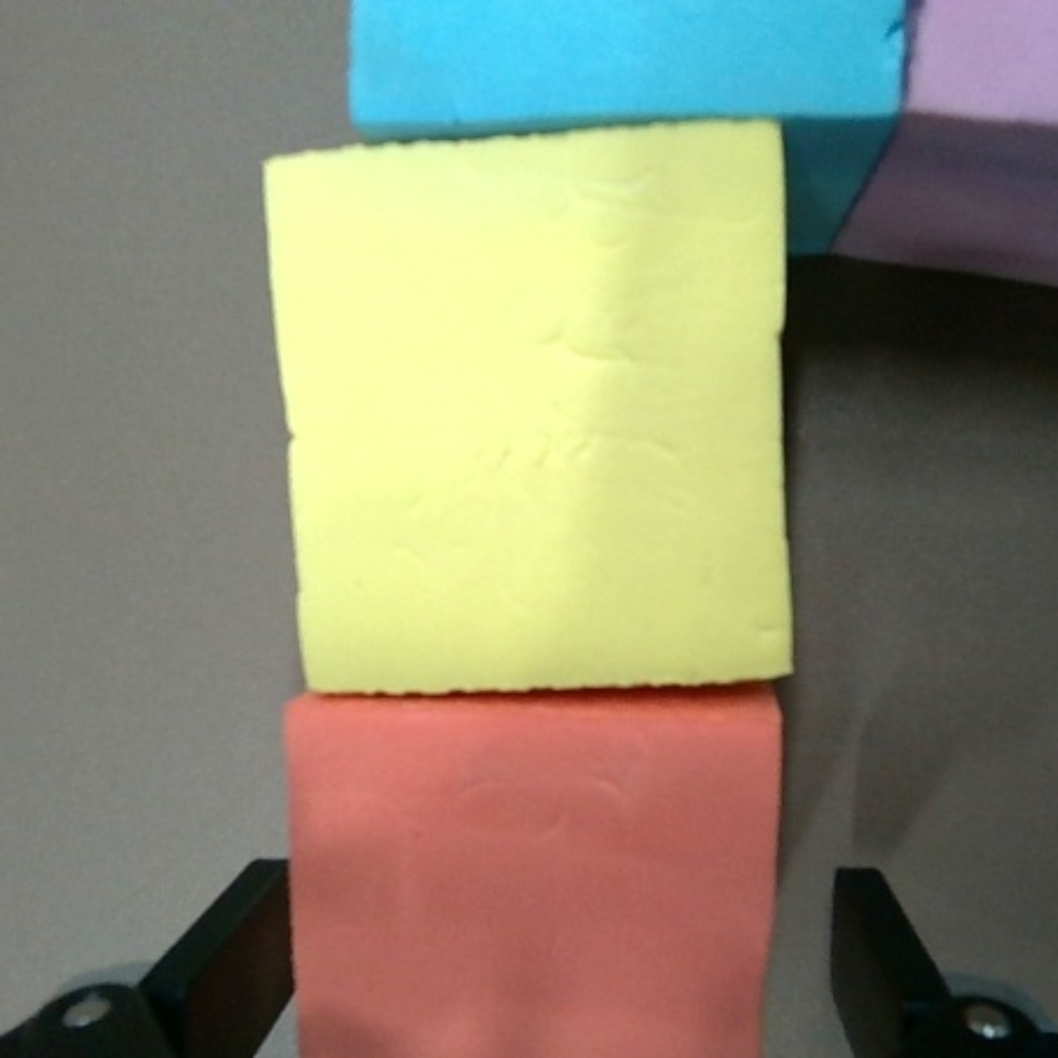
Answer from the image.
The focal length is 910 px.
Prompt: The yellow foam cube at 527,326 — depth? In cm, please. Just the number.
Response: 10.2

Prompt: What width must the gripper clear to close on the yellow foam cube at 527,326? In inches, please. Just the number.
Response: 2.2

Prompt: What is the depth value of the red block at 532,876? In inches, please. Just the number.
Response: 4.3

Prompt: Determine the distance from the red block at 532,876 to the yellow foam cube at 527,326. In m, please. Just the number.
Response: 0.064

